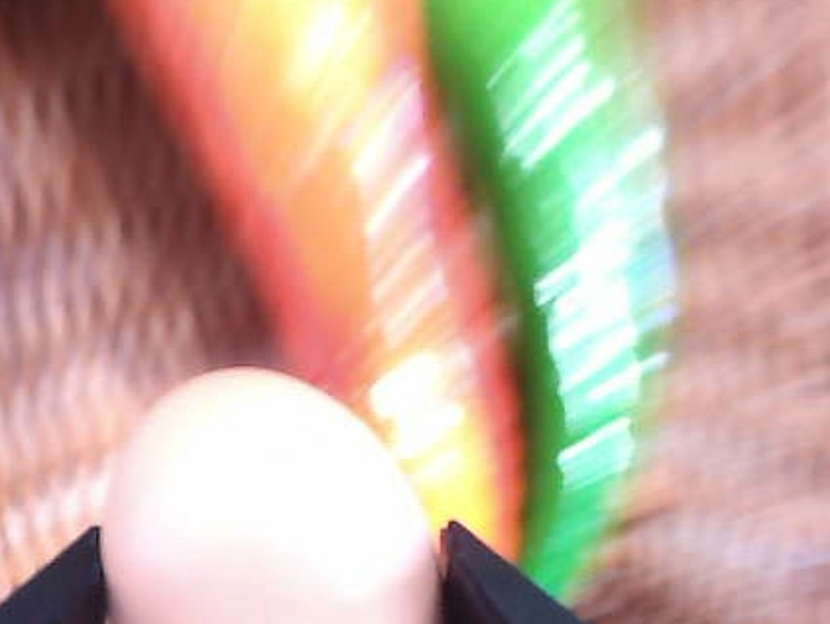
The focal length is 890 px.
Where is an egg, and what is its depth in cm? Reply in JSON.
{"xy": [272, 573], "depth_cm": 10.1}
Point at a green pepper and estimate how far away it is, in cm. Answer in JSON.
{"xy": [530, 16], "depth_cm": 14.8}
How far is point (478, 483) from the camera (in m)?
0.171
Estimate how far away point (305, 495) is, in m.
0.106
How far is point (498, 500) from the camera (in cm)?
17.2
